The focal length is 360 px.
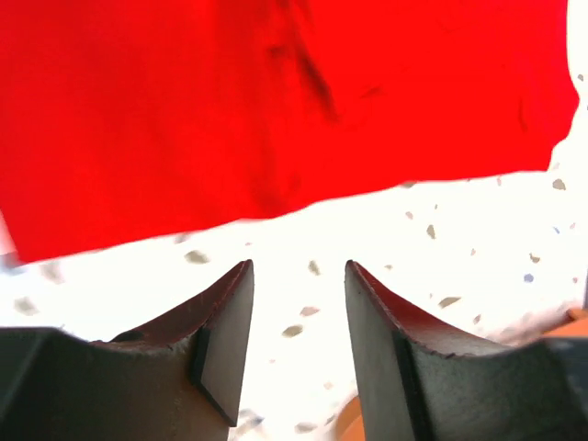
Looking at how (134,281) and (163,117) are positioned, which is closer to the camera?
(163,117)

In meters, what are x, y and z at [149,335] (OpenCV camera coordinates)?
(-0.031, 0.022, 0.074)

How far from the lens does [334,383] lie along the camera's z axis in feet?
1.130

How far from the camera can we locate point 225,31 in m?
0.218

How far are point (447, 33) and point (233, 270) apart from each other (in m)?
0.232

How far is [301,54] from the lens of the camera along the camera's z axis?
23.2 centimetres

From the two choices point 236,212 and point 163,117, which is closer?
point 163,117

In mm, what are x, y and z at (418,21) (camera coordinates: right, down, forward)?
(80, -140, 244)

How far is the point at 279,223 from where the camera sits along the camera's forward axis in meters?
0.276

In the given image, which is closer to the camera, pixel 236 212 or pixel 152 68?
pixel 152 68

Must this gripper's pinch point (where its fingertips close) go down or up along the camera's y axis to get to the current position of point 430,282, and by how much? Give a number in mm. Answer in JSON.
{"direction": "down", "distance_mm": 34}

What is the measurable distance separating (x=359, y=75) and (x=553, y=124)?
0.607ft

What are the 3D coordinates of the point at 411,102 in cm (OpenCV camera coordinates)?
(8.1, -9.1, 26.4)

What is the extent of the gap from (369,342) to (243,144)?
0.179 meters

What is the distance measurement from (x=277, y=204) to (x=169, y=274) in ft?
0.314

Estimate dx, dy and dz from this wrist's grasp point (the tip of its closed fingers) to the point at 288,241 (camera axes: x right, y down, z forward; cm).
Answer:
(-0.8, -0.6, 13.4)

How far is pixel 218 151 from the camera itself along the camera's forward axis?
23.8cm

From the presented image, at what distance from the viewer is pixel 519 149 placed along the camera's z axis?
0.303 metres

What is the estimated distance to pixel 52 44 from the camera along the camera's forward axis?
0.660ft

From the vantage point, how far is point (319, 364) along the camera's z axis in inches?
13.06

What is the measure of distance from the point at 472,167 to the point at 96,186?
0.931 feet

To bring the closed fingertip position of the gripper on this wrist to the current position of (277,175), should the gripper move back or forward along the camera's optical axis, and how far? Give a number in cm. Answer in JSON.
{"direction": "forward", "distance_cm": 10.4}

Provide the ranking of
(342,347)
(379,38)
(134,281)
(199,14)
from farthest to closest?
1. (342,347)
2. (134,281)
3. (379,38)
4. (199,14)

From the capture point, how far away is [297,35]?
0.227 meters

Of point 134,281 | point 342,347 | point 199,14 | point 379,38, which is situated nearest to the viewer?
point 199,14

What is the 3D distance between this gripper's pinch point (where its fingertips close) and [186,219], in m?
0.127

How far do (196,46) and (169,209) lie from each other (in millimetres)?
104
